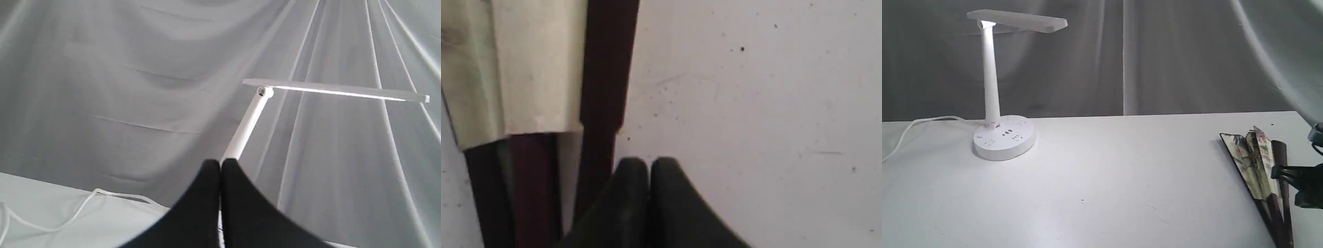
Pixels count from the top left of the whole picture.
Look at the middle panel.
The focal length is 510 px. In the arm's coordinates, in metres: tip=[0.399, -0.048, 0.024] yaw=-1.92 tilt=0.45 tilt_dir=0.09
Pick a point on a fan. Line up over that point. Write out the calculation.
Fan: at (519, 40)
Spot straight below the gripper: (668, 176)
Gap right in the image: about -0.040 m
Gap up in the image: about 0.040 m
Image right, in the arm's axes = (cos(yaw), sin(yaw)) = (cos(-1.92), sin(-1.92)) = (-0.342, -0.940)
Image up, in the arm's axes = (-sin(yaw), cos(yaw)) = (0.940, -0.342)
Move = gap right * image right + gap up * image up = -0.040 * (-0.342, -0.940) + 0.040 * (0.940, -0.342) = (0.051, 0.024) m
Target = tip + move = (0.399, -0.048) + (0.051, 0.024) = (0.450, -0.024) m
Distance to move = sqrt(0.051^2 + 0.024^2) = 0.056 m
Lined up already (within 0.02 m)? 0.056 >= 0.02, so no
